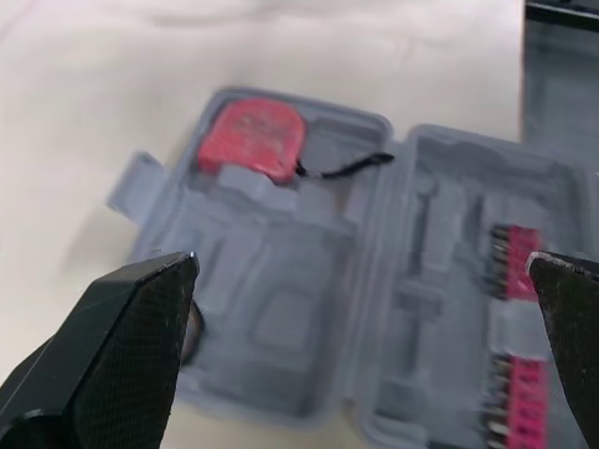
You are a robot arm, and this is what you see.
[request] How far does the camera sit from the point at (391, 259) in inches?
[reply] 10.1
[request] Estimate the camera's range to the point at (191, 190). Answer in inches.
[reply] 11.3
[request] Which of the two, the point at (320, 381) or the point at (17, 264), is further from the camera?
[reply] point at (17, 264)
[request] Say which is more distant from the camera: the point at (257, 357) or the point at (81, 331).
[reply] point at (257, 357)
